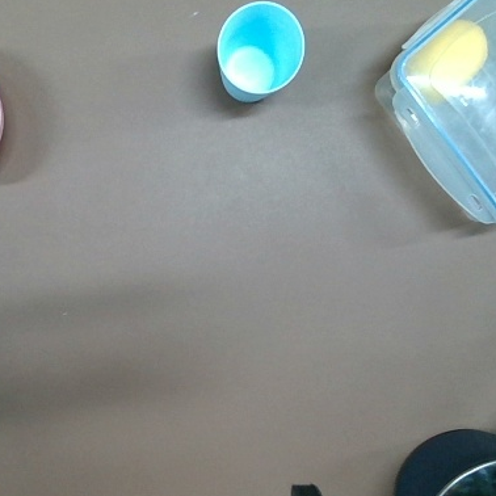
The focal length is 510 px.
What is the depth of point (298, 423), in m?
0.58
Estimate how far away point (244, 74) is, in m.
0.51
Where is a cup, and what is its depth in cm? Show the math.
Pixel: (260, 37)
Edge pixels: (218, 51), (303, 51)
Size in pixels = 303 − 218 = 85 px
Physical size ≈ 8.1 cm
Depth = focal length × physical size ÷ size in pixels = 510 × 8.1 ÷ 85 = 48.6 cm
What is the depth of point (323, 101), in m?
0.52
